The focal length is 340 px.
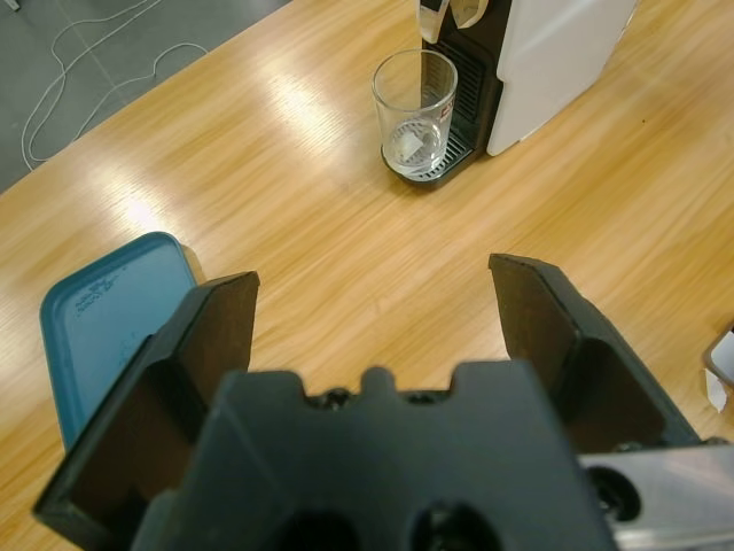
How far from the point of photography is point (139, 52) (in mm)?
1690

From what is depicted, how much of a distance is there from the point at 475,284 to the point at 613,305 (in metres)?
0.126

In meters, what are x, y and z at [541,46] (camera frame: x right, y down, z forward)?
(0.137, -0.205, 0.274)

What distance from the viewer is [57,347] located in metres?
0.359

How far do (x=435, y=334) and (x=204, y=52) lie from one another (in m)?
1.987

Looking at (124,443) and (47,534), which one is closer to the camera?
(124,443)

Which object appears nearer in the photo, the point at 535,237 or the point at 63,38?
the point at 535,237

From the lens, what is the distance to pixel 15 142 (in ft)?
5.152

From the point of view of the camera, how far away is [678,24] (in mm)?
423

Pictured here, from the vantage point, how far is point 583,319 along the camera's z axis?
0.261 feet

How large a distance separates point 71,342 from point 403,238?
0.373 m

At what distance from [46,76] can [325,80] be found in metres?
2.280

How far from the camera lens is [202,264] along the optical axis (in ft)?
1.238

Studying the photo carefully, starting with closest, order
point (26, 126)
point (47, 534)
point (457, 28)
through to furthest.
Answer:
1. point (457, 28)
2. point (47, 534)
3. point (26, 126)

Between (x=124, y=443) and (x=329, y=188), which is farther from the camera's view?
(x=329, y=188)

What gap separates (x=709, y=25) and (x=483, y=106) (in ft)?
1.339

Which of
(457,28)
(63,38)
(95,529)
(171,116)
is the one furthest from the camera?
(63,38)

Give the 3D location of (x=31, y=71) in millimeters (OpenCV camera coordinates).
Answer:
(-1873, -1233, 1751)

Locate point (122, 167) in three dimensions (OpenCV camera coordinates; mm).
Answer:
(-327, -169, 438)

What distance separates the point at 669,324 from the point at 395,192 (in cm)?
29.3

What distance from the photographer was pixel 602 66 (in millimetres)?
377

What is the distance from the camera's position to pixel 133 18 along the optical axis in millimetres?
1802

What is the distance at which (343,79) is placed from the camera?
448mm
